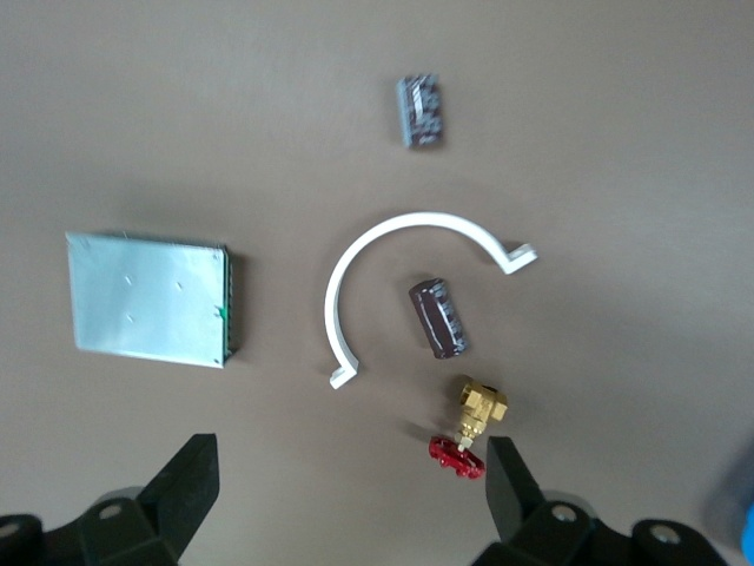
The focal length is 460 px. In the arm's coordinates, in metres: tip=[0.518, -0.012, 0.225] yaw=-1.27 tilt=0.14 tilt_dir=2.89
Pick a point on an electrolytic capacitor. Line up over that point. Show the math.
Electrolytic capacitor: at (430, 297)
Where the gripper would land: (388, 304)
Error right in the image ≈ 0.035 m
Error up in the image ≈ 0.012 m
Image right, in the arm's axes = (cos(yaw), sin(yaw)) = (cos(-1.27), sin(-1.27)) = (0.296, -0.955)
Image up, in the arm's axes = (-sin(yaw), cos(yaw)) = (0.955, 0.296)
Move = error right · image right + error up · image up = 0.035 · (0.296, -0.955) + 0.012 · (0.955, 0.296) = (0.022, -0.030) m
Goal = tip + move = (0.518, -0.012) + (0.022, -0.030) = (0.540, -0.042) m
Distance to move = √(0.022² + (-0.030)²) = 0.037 m
Already lined up (within 0.02 m)? 0.037 ≥ 0.02, so no
